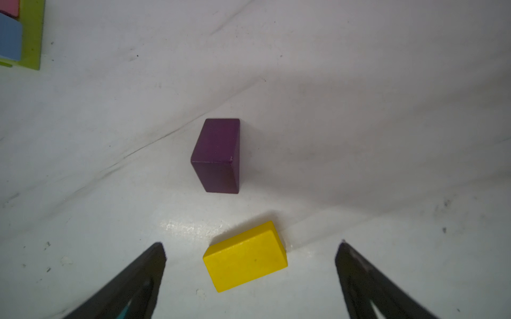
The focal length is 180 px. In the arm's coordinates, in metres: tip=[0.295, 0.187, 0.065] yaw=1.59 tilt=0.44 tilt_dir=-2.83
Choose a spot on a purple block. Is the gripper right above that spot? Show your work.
Purple block: at (218, 154)
Where the gripper would land: (256, 212)
Error right in the picture ~ -0.023 m
Error up in the picture ~ 0.046 m
Picture right, in the arm's axes = (cos(yaw), sin(yaw)) = (cos(1.59), sin(1.59)) = (-0.019, 1.000)
Picture up, in the arm's axes = (-sin(yaw), cos(yaw)) = (-1.000, -0.019)
Move = error right * picture right + error up * picture up = -0.023 * (-0.019, 1.000) + 0.046 * (-1.000, -0.019) = (-0.046, -0.024) m
Target = tip + move = (0.295, 0.187) + (-0.046, -0.024) = (0.249, 0.163) m
Distance to move = sqrt((-0.046)**2 + (-0.024)**2) = 0.052 m
Lined up (within 0.02 m)? 0.052 >= 0.02, so no
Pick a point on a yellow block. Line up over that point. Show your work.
Yellow block: at (245, 256)
Where the gripper would land: (256, 212)
Error right in the picture ~ -0.008 m
Error up in the picture ~ -0.028 m
Picture right, in the arm's axes = (cos(yaw), sin(yaw)) = (cos(1.59), sin(1.59)) = (-0.019, 1.000)
Picture up, in the arm's axes = (-sin(yaw), cos(yaw)) = (-1.000, -0.019)
Move = error right * picture right + error up * picture up = -0.008 * (-0.019, 1.000) + (-0.028) * (-1.000, -0.019) = (0.028, -0.007) m
Target = tip + move = (0.295, 0.187) + (0.028, -0.007) = (0.323, 0.180) m
Distance to move = sqrt(0.028**2 + (-0.007)**2) = 0.029 m
Lined up to begin with (within 0.02 m)? 0.029 >= 0.02, so no
